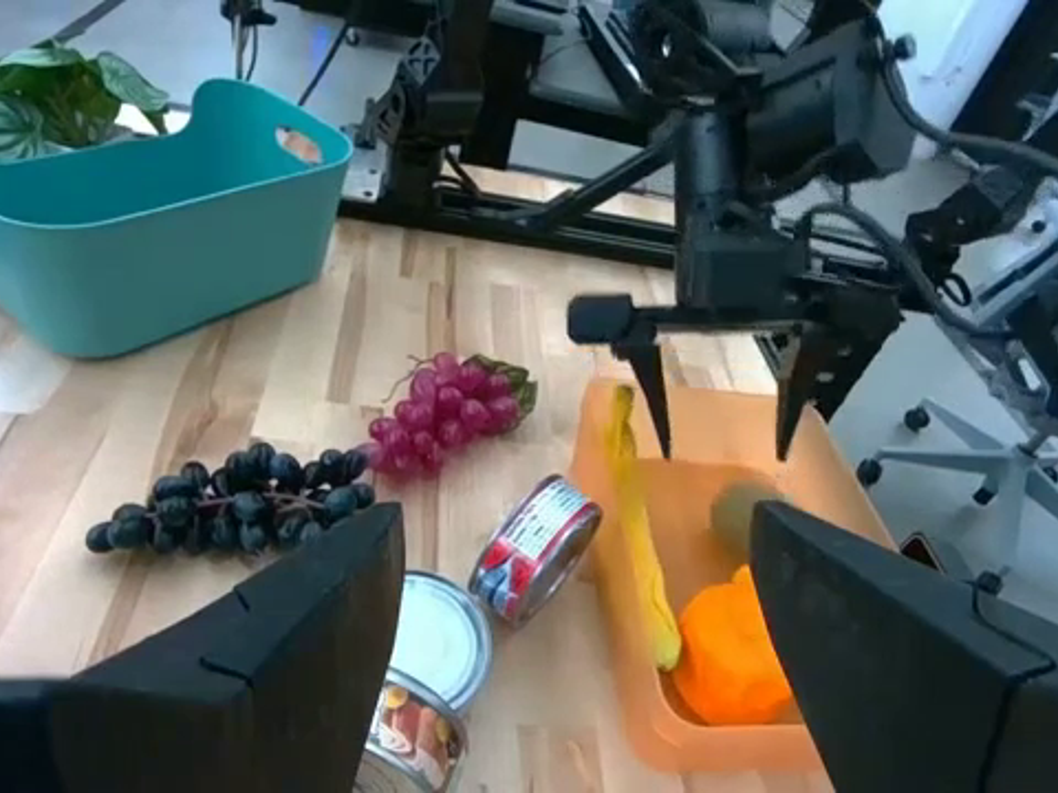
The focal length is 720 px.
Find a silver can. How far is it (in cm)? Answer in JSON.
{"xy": [534, 551], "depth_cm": 37.7}
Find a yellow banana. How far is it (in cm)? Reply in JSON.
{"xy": [660, 626], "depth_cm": 38.9}
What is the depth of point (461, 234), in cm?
75.8
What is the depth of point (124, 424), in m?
0.472
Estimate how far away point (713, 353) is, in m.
0.697
